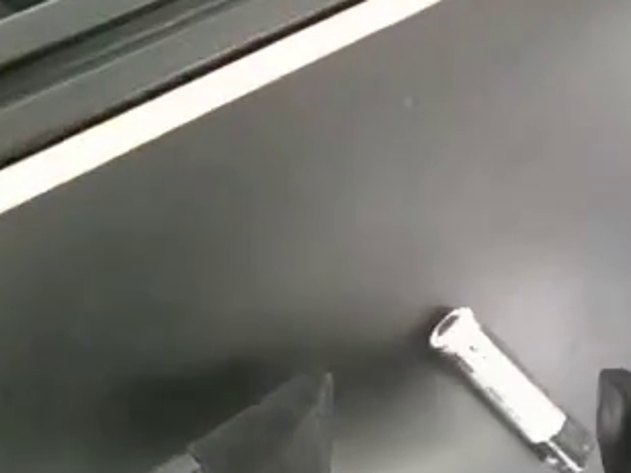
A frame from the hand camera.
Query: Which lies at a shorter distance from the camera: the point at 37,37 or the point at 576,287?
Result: the point at 37,37
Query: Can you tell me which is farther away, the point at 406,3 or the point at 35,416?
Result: the point at 406,3
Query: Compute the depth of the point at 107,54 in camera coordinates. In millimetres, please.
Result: 116 mm
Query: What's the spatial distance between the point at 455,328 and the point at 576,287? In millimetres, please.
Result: 34 mm
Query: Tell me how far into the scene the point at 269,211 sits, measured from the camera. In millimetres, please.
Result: 123 mm
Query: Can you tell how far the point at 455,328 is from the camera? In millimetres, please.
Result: 125 mm
